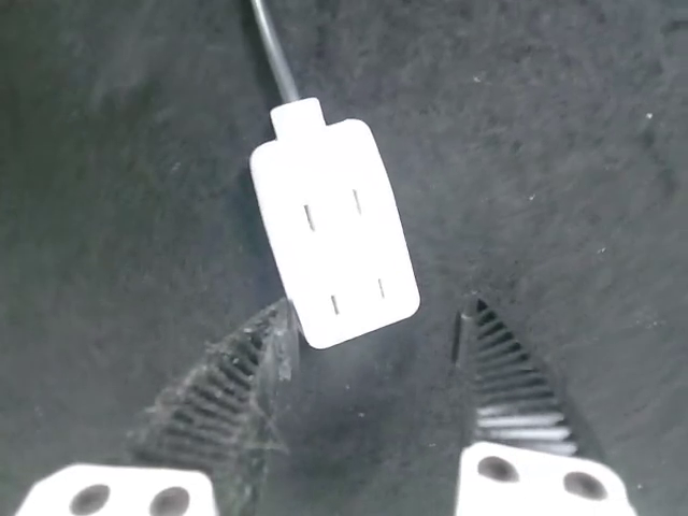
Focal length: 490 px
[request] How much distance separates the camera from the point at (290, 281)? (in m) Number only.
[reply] 0.121
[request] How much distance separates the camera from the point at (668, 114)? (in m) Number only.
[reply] 0.141
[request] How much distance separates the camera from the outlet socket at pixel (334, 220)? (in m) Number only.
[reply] 0.119
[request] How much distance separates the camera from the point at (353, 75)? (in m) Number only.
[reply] 0.122
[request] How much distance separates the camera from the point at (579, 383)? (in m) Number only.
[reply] 0.159
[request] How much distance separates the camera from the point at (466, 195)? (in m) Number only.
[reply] 0.136
